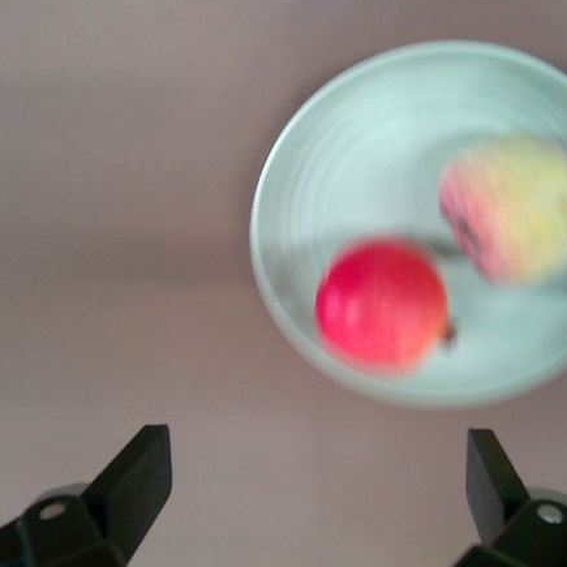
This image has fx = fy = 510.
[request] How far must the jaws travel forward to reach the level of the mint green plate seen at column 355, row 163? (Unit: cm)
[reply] 15.4 centimetres.
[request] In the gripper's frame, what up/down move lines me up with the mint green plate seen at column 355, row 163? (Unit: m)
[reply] Up 0.099 metres.
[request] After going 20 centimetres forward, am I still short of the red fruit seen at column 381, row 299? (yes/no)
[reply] No.
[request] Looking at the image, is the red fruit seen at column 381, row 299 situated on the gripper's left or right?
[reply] Right.
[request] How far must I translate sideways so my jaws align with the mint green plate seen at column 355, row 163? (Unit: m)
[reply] Right 0.011 metres.
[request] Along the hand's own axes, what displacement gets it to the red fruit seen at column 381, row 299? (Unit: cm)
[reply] Right 2.5 centimetres / up 2.5 centimetres / forward 10.6 centimetres.
